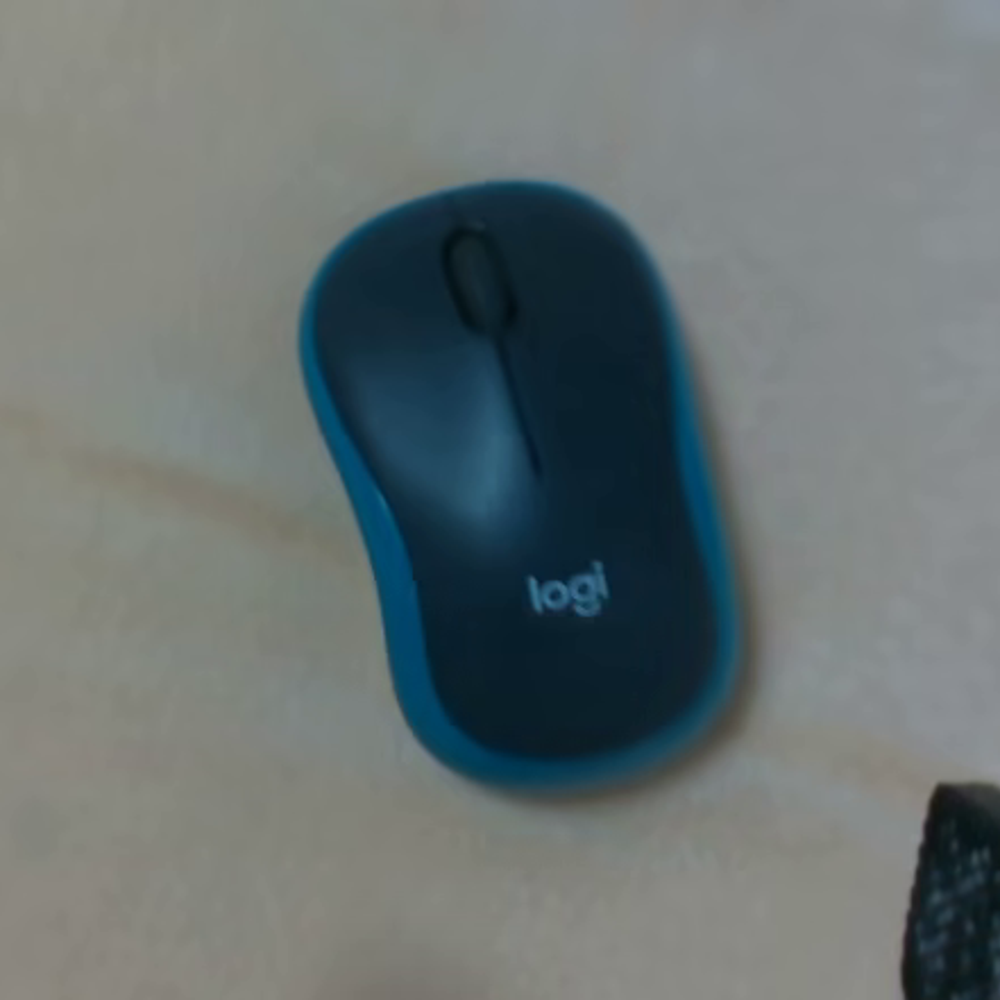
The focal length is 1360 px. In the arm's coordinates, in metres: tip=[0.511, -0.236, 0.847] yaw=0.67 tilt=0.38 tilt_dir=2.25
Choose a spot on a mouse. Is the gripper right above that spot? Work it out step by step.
Mouse: pixel (500, 368)
Going straight down, the gripper lands at: (362, 729)
Error right in the picture ≈ 0.020 m
Error up in the picture ≈ 0.056 m
Picture right, in the arm's axes = (cos(yaw), sin(yaw)) = (cos(0.67), sin(0.67)) = (0.784, 0.621)
Picture up, in the arm's axes = (-sin(yaw), cos(yaw)) = (-0.621, 0.784)
Move = error right × picture right + error up × picture up = 0.020 × (0.784, 0.621) + 0.056 × (-0.621, 0.784) = (-0.019, 0.056) m
New position = tip + move = (0.511, -0.236) + (-0.019, 0.056) = (0.492, -0.180) m
Distance to move = √((-0.019)² + 0.056²) = 0.059 m
Lined up (within 0.02 m)? 0.059 ≥ 0.02, so no
